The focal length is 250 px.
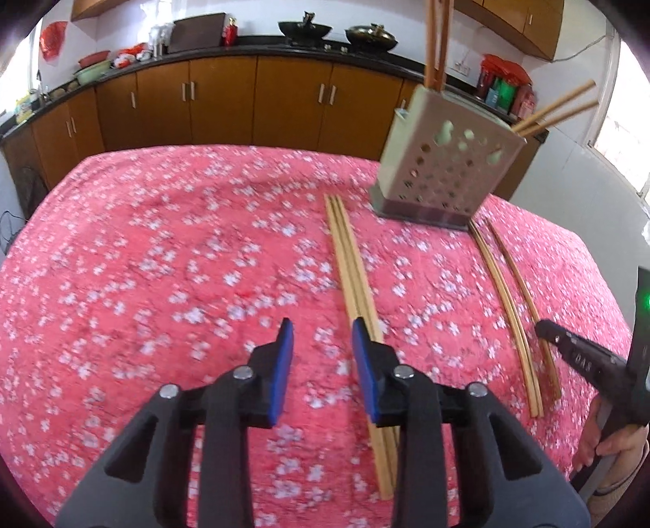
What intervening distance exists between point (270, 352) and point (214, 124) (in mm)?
1469

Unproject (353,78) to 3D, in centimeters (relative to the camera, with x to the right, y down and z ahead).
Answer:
(15.2, -94.9, 100.5)

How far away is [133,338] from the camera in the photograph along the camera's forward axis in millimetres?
128

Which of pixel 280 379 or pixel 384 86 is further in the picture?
pixel 384 86

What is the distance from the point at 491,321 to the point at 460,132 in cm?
17.5

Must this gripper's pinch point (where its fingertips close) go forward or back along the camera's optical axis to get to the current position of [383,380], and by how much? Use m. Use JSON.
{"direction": "back", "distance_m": 0.054}

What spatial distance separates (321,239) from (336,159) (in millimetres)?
168

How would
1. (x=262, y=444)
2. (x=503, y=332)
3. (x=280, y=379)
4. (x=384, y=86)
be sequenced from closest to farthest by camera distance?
(x=280, y=379)
(x=262, y=444)
(x=503, y=332)
(x=384, y=86)

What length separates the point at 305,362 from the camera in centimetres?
14.6

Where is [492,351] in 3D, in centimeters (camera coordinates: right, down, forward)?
(14.4, 7.4, 16.9)

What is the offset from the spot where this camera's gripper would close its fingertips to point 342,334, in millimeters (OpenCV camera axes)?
(13, 12, 33)

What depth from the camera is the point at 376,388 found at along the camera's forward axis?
0.073 metres

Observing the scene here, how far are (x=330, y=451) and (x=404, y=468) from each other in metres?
0.090

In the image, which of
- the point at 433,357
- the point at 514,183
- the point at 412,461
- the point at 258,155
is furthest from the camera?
the point at 514,183

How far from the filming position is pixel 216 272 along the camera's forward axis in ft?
0.577

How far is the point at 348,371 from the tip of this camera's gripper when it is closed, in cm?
3.9

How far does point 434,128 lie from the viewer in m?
0.176

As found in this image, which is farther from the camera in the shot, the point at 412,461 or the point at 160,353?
the point at 160,353

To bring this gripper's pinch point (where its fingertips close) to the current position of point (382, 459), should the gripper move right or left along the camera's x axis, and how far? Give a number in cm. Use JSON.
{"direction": "right", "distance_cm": 3.4}

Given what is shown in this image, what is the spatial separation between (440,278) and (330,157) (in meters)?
0.220

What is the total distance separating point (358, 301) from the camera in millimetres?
179

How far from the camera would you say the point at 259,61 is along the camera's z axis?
0.905 metres

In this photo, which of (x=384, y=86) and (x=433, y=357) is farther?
(x=384, y=86)

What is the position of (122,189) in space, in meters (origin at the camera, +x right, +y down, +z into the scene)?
(-0.242, -0.091, 0.218)

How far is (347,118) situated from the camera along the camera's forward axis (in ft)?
3.892

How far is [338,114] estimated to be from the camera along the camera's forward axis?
3.822 ft

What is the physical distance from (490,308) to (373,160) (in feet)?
4.515
